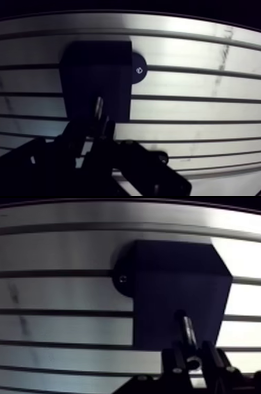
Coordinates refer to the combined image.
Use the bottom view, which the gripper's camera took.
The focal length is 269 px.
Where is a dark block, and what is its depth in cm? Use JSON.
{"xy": [164, 283], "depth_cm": 19.4}
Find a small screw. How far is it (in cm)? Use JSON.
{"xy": [122, 280], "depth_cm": 25.6}
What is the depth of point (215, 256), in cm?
22.1
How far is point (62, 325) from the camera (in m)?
0.304
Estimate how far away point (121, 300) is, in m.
0.286
